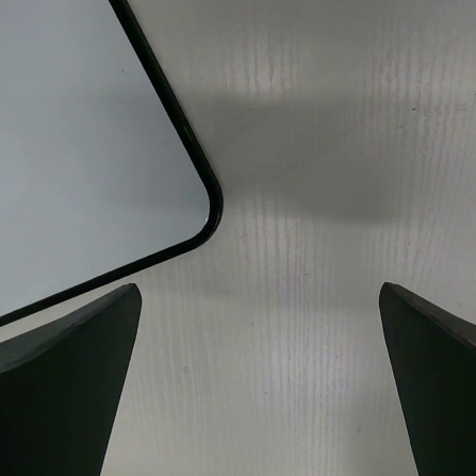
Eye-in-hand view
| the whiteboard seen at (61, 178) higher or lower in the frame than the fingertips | Higher |
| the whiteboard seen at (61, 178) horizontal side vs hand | Left |
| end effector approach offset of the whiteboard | 7.3 centimeters |
